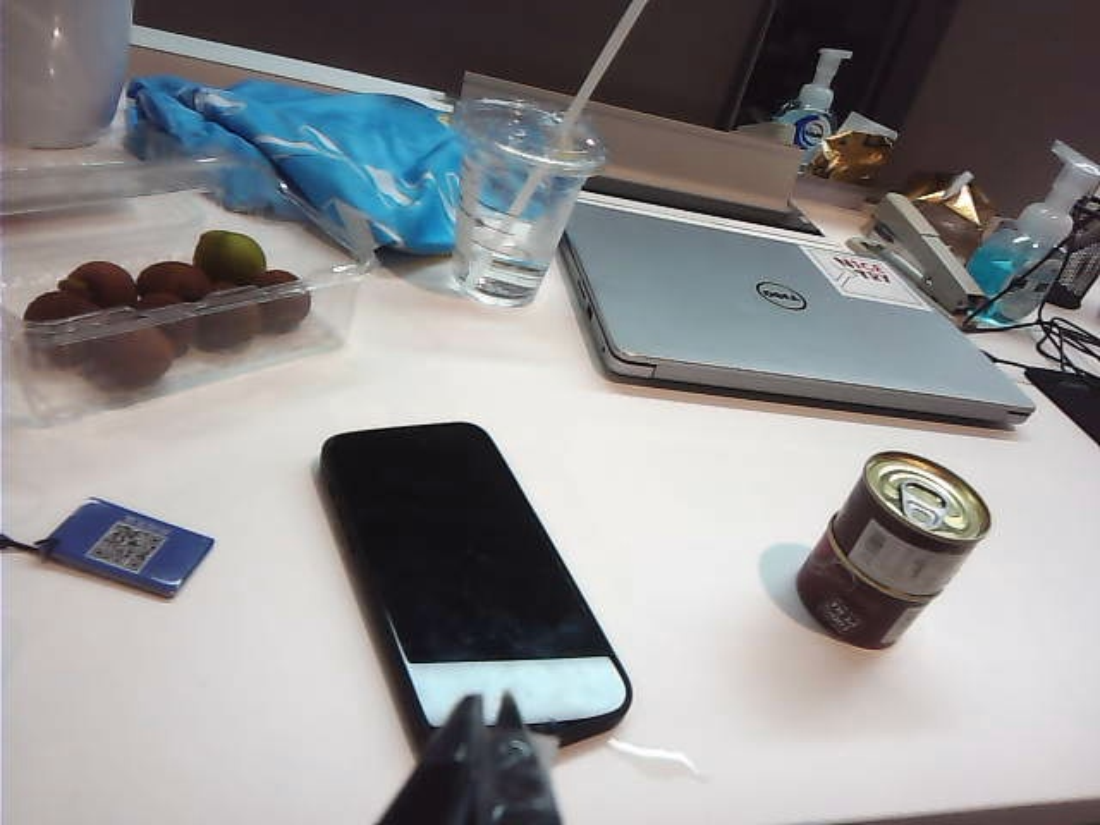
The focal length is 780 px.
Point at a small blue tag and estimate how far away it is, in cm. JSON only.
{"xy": [129, 543], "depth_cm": 28.9}
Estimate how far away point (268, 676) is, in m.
0.27
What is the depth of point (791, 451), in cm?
46.5
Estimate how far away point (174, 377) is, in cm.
35.8
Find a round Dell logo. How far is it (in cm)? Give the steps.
Pixel: (782, 298)
Edges: (754, 285), (807, 306)
Apparent size = √((807 - 754)² + (306 - 285)²) = 57 px
Physical size ≈ 4.2 cm
Depth = focal length · physical size / apparent size = 780 · 4.2 / 57 = 57.5 cm
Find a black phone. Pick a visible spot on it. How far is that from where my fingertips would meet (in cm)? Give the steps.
Where the fingertips would meet: pixel (488, 727), depth ≈ 9.5 cm
Black phone: pixel (466, 576), depth ≈ 31.2 cm
Forward = object depth - fingertip depth = 31.2 - 9.5 = 21.7 cm
Right of the fingertips ≈ -3.0 cm
Down from the fingertips ≈ 2.7 cm
Distance = √(forward² + right² + down²) = √(21.7² + (-3.0)² + 2.7²) = 22.1 cm
